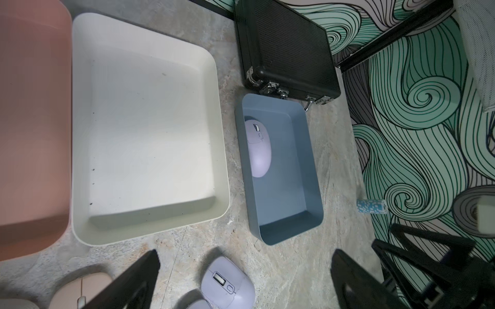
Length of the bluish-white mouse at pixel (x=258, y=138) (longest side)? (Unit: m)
0.104 m or so.
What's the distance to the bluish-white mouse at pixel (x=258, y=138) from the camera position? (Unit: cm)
It's about 33.1 cm away.
